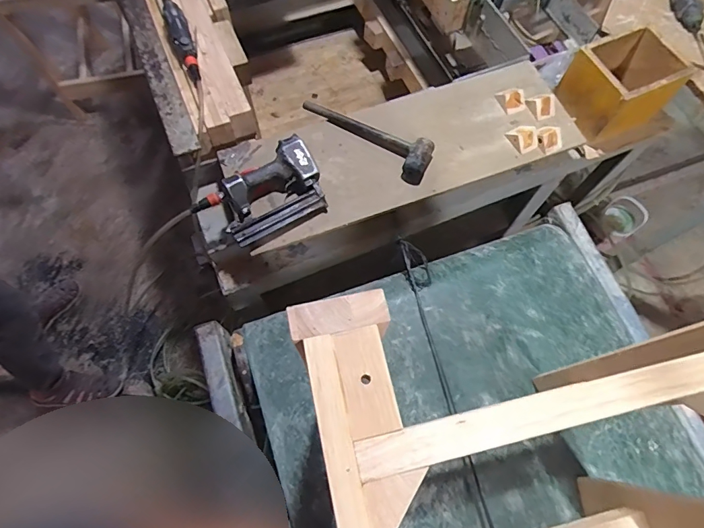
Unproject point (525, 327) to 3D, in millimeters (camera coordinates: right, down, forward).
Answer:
(375, 137, 920)

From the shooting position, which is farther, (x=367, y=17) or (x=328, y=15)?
(x=328, y=15)

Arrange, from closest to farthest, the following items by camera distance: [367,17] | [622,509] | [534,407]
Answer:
[534,407], [622,509], [367,17]

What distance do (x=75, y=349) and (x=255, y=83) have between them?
1171 millimetres

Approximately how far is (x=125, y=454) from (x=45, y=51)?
1.52m

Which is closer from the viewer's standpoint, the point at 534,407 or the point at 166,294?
the point at 534,407

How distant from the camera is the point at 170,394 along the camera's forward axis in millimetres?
1421

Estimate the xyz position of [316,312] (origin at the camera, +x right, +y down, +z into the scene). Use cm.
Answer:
(-2.9, 4.0, 35.0)

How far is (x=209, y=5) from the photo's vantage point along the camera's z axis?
1.11m

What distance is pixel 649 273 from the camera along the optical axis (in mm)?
1673

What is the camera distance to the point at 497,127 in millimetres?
1009

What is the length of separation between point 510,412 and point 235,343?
69.7 centimetres

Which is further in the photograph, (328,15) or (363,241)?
(328,15)

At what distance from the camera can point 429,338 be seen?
0.91 metres

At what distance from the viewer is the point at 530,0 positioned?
1230 mm

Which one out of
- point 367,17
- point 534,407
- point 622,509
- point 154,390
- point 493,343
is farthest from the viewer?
point 367,17

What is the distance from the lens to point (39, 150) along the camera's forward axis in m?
1.60

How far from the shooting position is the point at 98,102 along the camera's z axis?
174.2 centimetres

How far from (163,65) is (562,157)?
1005 mm

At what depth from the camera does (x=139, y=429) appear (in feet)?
4.70

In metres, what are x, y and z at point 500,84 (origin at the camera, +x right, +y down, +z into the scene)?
(0.369, -0.447, 1.062)

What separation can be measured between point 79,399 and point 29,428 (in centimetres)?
21.7

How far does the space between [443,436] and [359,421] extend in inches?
2.50
